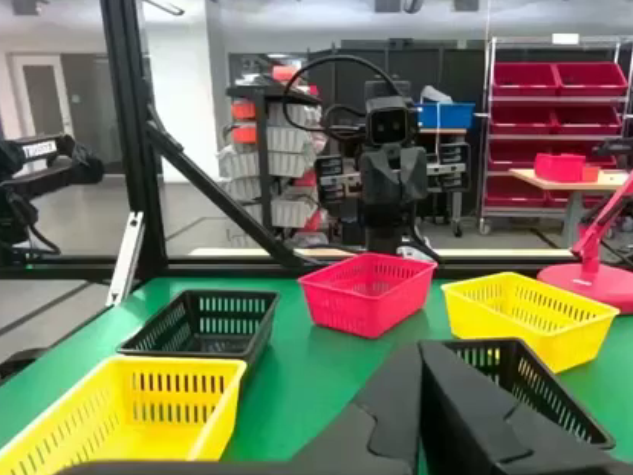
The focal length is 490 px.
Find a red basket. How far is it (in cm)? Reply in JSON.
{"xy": [587, 78], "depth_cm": 414.6}
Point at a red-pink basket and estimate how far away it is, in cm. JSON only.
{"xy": [343, 301], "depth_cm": 55.4}
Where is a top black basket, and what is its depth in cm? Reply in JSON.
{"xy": [214, 324], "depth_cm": 55.2}
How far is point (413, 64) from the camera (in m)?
4.437
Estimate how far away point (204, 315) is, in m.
0.550
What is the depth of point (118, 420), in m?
0.383
